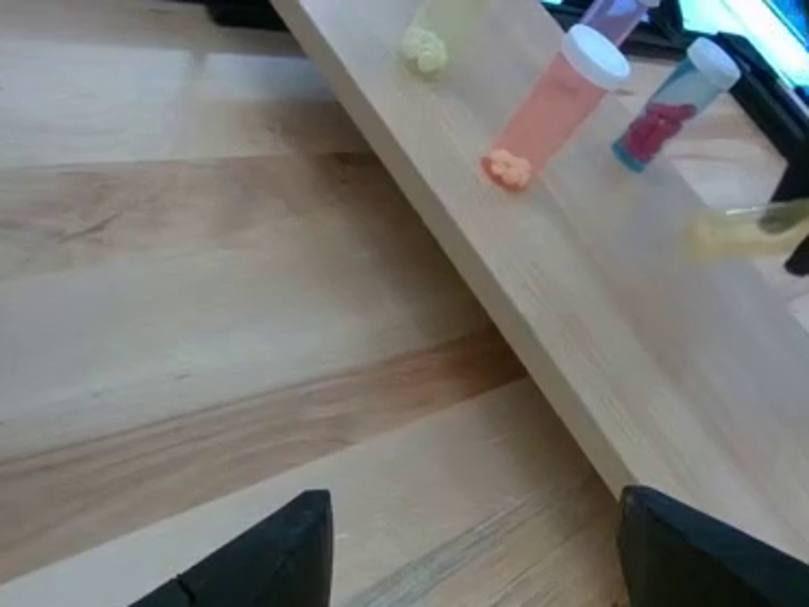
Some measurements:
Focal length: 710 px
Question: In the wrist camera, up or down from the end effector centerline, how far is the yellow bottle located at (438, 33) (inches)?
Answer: up: 4.0 inches

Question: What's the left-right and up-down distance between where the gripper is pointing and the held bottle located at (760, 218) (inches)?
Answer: right: 5.7 inches / up: 0.9 inches

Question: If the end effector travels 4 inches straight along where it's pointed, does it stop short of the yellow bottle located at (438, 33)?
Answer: yes

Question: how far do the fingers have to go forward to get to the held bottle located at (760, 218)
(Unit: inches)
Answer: about 8.9 inches

